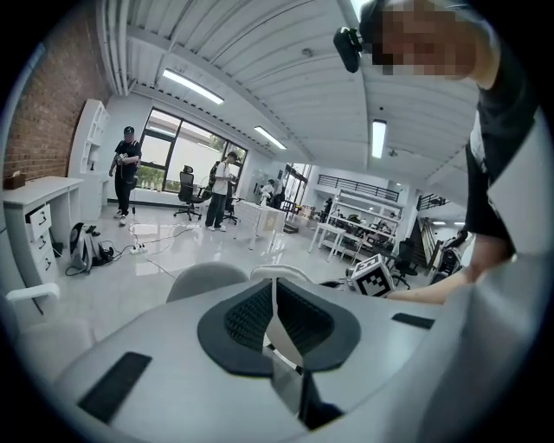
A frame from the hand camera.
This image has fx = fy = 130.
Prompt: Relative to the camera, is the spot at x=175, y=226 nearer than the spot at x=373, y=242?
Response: yes

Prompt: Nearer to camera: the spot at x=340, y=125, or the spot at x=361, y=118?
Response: the spot at x=361, y=118

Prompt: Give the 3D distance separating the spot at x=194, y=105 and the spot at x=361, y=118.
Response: 350cm

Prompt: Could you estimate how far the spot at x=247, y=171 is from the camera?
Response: 428cm

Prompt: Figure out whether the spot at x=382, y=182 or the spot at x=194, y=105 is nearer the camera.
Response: the spot at x=194, y=105

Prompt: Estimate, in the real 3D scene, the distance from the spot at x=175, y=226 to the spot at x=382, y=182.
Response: 682cm

